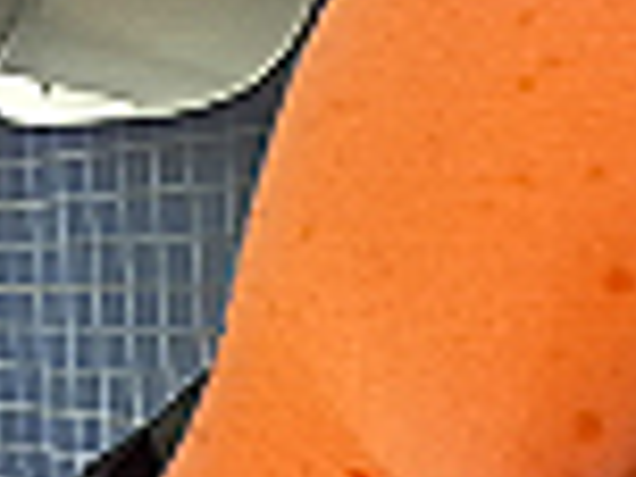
[INFO] the point at 129,188-the point at 163,46 closer to camera: point at 163,46
[INFO] the point at 71,372 camera range (cm): 90.2
[INFO] depth difference (the point at 87,196 farther than the point at 146,29) (cm): 25.5
[INFO] the blue tiled floor located at 62,271 depth (from camera) (cm): 89.6
